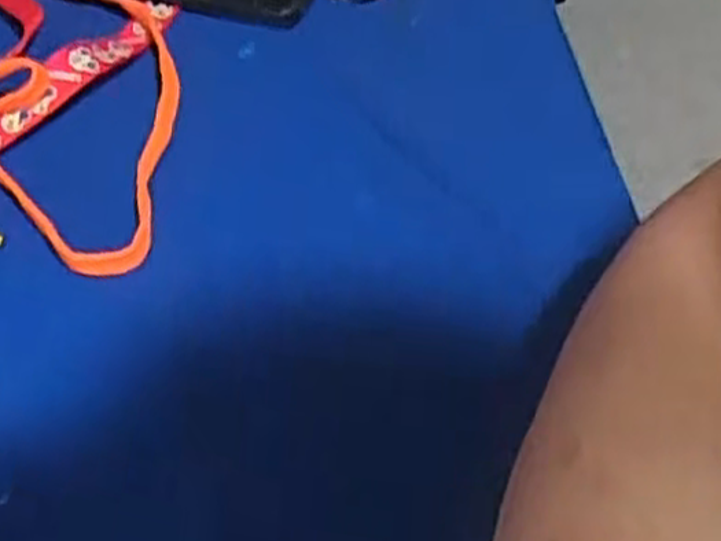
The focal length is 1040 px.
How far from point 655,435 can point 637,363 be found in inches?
1.08

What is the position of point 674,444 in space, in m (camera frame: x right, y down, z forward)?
(0.093, 0.052, 0.319)

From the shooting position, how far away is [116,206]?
53.1 cm

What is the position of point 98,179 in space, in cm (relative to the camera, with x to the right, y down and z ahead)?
(-13.4, -4.7, 52.2)

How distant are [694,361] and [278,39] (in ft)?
0.99

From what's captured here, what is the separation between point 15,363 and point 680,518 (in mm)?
272

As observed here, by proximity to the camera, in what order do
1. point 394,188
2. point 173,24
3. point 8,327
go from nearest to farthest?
point 8,327
point 394,188
point 173,24

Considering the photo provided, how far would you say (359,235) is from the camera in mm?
480

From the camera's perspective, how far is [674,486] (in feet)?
1.03

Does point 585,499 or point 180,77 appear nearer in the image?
point 585,499

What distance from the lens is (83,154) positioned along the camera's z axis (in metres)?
0.52

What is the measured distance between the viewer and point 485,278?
0.47 metres

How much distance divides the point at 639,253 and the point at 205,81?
252mm

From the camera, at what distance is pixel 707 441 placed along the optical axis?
0.32m

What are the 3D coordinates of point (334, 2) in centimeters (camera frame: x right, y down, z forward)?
(-1.5, -14.6, 56.8)

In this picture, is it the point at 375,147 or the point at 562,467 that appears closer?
the point at 562,467

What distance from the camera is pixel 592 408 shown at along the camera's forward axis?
341 millimetres

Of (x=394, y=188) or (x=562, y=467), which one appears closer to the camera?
(x=562, y=467)

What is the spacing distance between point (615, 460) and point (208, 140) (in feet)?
0.87

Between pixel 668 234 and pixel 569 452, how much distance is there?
0.290 feet

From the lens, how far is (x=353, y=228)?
48.2cm

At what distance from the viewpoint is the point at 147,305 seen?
463 mm

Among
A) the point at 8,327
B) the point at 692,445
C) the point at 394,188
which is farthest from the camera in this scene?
the point at 394,188
